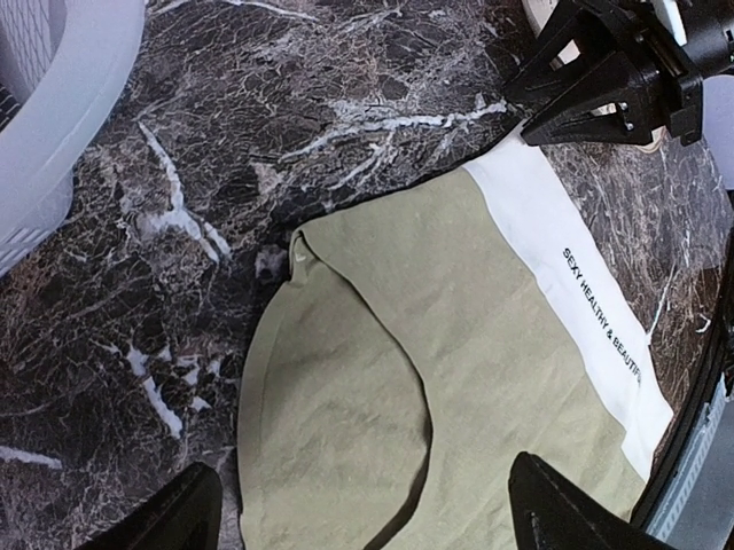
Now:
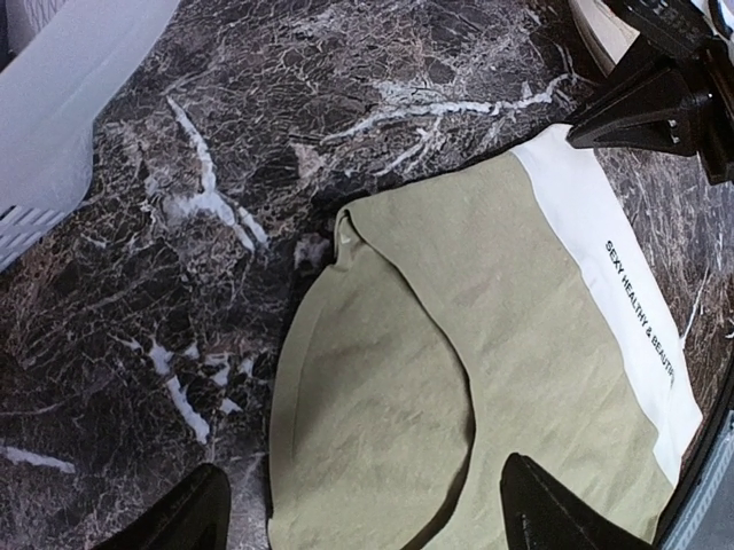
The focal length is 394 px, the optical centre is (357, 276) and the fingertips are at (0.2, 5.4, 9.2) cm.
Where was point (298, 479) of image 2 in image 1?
[265, 477]
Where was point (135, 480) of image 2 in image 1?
[117, 474]
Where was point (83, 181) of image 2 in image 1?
[65, 202]
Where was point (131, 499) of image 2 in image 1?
[113, 491]
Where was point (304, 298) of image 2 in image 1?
[265, 310]
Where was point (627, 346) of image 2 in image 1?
[587, 348]
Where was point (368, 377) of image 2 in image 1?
[326, 383]
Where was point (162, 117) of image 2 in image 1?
[134, 141]
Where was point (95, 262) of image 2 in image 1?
[77, 275]
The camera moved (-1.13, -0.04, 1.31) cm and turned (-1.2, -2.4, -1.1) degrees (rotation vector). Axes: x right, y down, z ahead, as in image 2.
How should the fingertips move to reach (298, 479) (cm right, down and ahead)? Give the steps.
Same point in image 1: (265, 477)
Lens distortion: too large to triangulate
Depth ≈ 13.4 cm
Right of the camera ≈ -2.2 cm
Down from the camera ≈ 7.6 cm
Offset = (right, down, depth) - fingertips = (-2.2, 7.6, 13.4) - (0.2, 5.4, 9.2) = (-2.4, 2.2, 4.2) cm
Would the fingertips close on that exact spot? no
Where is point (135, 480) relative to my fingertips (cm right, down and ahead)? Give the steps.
Same point in image 1: (117, 474)
Lens distortion: too large to triangulate
Depth ≈ 11.4 cm
Right of the camera ≈ -8.0 cm
Down from the camera ≈ 7.4 cm
Offset = (right, down, depth) - fingertips = (-8.0, 7.4, 11.4) - (0.2, 5.4, 9.2) = (-8.2, 2.0, 2.2) cm
Would the fingertips close on that exact spot? no
